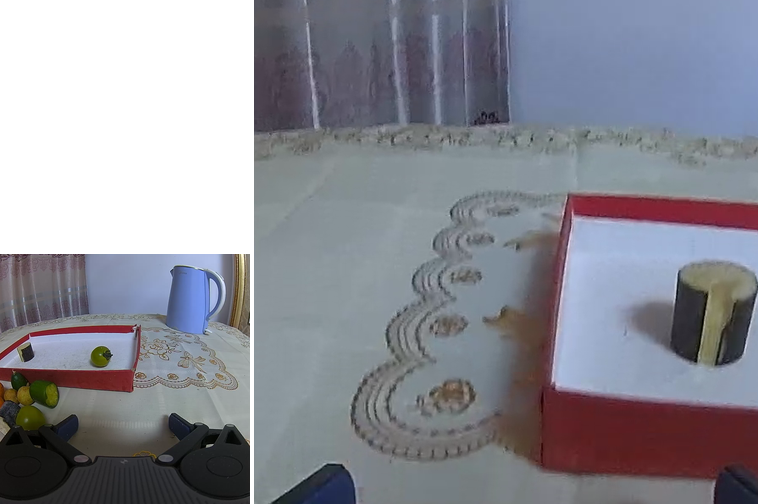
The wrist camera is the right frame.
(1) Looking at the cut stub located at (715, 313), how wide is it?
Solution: 3 cm
